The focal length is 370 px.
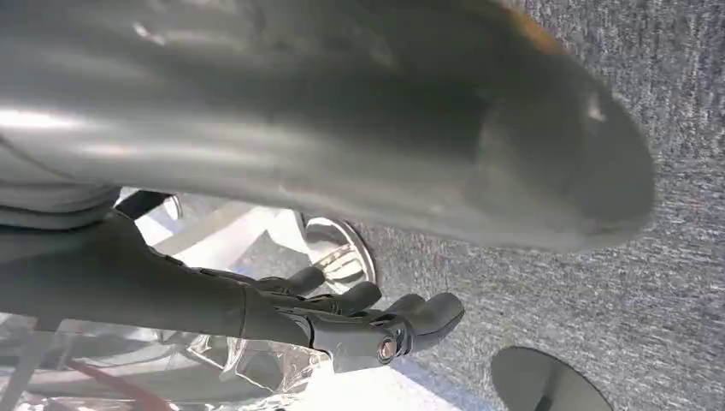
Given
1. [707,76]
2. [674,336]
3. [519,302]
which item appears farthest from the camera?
[519,302]

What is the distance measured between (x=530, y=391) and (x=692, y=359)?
387mm

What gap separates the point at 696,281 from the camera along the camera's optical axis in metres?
0.573

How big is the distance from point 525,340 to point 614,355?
18.3 cm

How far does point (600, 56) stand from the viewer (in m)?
0.524

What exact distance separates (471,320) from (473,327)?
2.3 cm

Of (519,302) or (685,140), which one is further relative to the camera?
(519,302)

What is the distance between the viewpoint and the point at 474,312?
3.085ft

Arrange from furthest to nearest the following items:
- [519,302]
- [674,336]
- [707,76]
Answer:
[519,302], [674,336], [707,76]

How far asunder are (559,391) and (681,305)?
382mm

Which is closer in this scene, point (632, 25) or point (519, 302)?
point (632, 25)

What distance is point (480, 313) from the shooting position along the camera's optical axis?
928 millimetres

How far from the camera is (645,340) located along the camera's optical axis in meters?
0.670

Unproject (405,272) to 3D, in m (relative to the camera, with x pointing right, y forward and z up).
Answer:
(0.122, 1.060, -0.184)

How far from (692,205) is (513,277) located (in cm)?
35.4

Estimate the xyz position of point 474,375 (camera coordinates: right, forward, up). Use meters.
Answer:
(0.317, 1.050, -0.477)

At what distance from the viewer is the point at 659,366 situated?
2.203 ft

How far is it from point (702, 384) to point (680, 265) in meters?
0.239

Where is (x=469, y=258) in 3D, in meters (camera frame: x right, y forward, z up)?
(0.251, 0.872, -0.118)

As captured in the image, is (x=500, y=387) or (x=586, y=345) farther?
(x=500, y=387)

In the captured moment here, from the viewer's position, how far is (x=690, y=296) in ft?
1.930

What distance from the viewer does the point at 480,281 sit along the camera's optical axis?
88.1cm

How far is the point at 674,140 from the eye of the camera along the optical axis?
1.677 ft
